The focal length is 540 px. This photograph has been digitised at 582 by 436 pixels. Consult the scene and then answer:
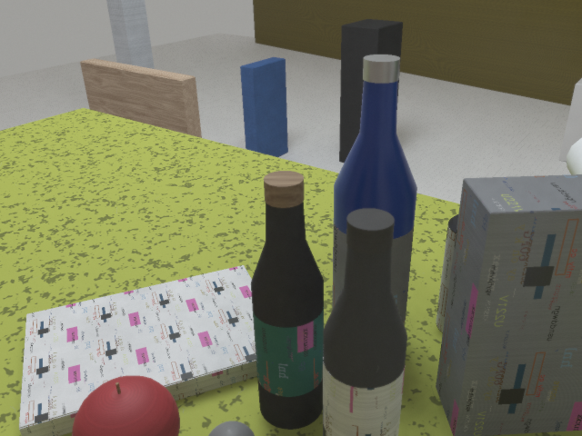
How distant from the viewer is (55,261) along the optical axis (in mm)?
750

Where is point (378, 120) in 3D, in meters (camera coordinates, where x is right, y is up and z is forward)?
(0.073, 0.082, 0.451)

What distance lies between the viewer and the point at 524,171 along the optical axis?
8.512ft

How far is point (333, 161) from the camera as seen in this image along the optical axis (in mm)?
2766

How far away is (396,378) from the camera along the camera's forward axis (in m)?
0.38

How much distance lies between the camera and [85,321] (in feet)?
1.96

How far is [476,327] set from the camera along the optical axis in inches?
16.22

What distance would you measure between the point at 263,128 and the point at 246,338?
7.137ft

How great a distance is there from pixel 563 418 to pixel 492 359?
103 millimetres

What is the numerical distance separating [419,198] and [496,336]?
49.5 cm

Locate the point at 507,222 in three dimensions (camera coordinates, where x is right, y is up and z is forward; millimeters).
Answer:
(150, -3, 370)

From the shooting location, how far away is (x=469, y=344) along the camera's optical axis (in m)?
0.42

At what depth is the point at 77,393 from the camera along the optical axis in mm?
502

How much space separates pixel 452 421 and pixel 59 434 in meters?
0.35

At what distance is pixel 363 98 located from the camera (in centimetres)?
45.4

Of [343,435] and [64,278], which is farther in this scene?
[64,278]

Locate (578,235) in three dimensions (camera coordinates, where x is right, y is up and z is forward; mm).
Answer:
(204, -13, 376)

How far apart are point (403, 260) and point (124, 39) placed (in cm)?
258.5

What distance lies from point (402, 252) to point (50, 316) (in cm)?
39.0
